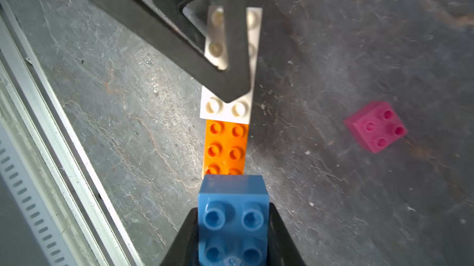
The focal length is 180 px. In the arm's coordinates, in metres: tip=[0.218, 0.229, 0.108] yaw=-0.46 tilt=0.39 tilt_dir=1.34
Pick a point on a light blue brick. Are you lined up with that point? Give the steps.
Light blue brick: pixel (233, 200)
Where the gripper would land: (229, 222)
Gap right in the image ~ 0.004 m
Gap up in the image ~ 0.020 m
Image right, in the arm's axes = (cos(yaw), sin(yaw)) = (cos(-0.46), sin(-0.46)) = (0.896, -0.444)
Image up, in the arm's axes = (-sin(yaw), cos(yaw)) = (0.444, 0.896)
Move = gap right * image right + gap up * image up = 0.004 * (0.896, -0.444) + 0.020 * (0.444, 0.896) = (0.012, 0.016) m
Target = tip + move = (0.218, 0.229) + (0.012, 0.016) = (0.230, 0.245) m
Length of the move = sqrt(0.012**2 + 0.016**2) = 0.02000 m
Lined up (within 0.02 m)? 0.02000 >= 0.02, so no
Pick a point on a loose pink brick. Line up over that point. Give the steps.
Loose pink brick: pixel (376, 126)
Where the gripper would land: (229, 222)
Gap right in the image ~ 0.120 m
Gap up in the image ~ 0.041 m
Image right, in the arm's axes = (cos(yaw), sin(yaw)) = (cos(-0.46), sin(-0.46)) = (0.896, -0.444)
Image up, in the arm's axes = (-sin(yaw), cos(yaw)) = (0.444, 0.896)
Move = gap right * image right + gap up * image up = 0.120 * (0.896, -0.444) + 0.041 * (0.444, 0.896) = (0.126, -0.017) m
Target = tip + move = (0.218, 0.229) + (0.126, -0.017) = (0.344, 0.212) m
Length of the move = sqrt(0.126**2 + (-0.017)**2) = 0.127 m
Already lined up (within 0.02 m)? 0.127 >= 0.02, so no
